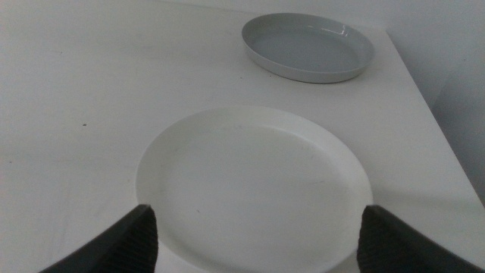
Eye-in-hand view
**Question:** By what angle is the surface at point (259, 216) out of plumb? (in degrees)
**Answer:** 89 deg

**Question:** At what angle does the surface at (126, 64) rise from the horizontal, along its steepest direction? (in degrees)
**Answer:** 0 deg

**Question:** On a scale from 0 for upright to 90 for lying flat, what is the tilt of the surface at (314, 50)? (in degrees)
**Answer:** 90 deg

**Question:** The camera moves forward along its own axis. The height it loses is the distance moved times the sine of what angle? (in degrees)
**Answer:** 39 deg

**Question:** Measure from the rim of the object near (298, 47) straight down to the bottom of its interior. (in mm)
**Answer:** 19 mm

